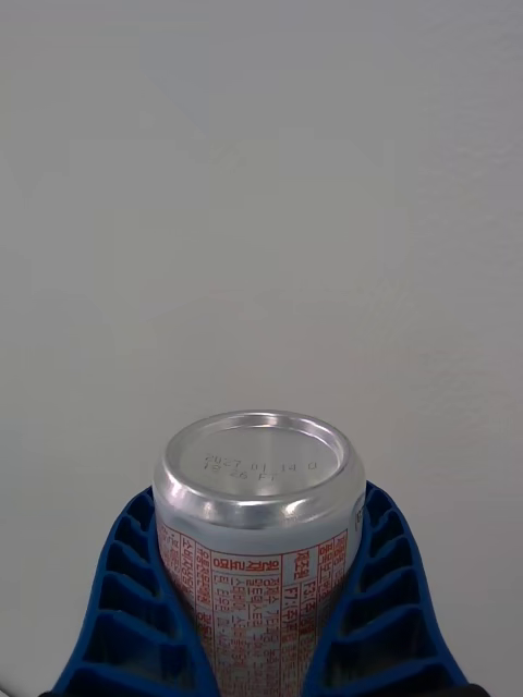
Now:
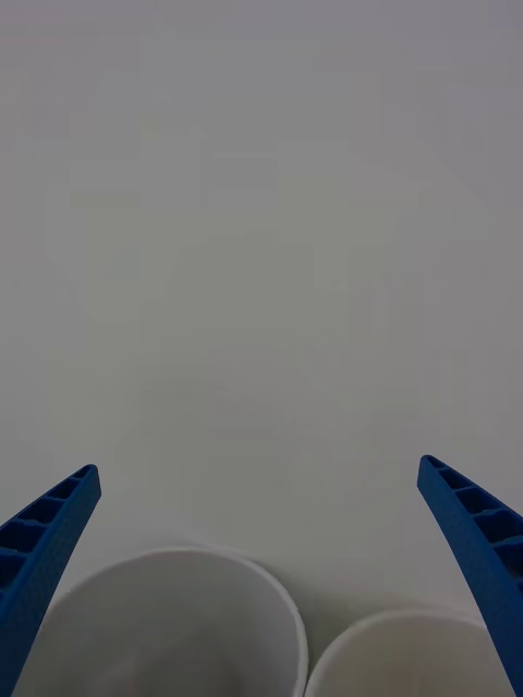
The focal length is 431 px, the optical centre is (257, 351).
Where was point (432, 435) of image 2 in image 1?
out of view
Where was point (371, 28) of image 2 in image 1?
out of view
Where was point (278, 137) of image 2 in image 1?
out of view
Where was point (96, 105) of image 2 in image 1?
out of view
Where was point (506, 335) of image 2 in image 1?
out of view
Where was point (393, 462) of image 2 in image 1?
out of view
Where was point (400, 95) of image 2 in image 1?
out of view
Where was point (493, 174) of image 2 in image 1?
out of view
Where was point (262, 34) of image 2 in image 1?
out of view
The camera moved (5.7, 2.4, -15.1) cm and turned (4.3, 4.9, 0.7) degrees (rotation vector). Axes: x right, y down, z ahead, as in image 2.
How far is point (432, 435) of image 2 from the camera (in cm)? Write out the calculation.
In image 1: out of view, so can't triangulate
Depth ≈ 30.7 cm
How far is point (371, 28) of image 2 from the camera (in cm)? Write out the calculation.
In image 1: out of view, so can't triangulate
Depth ≈ 28.6 cm
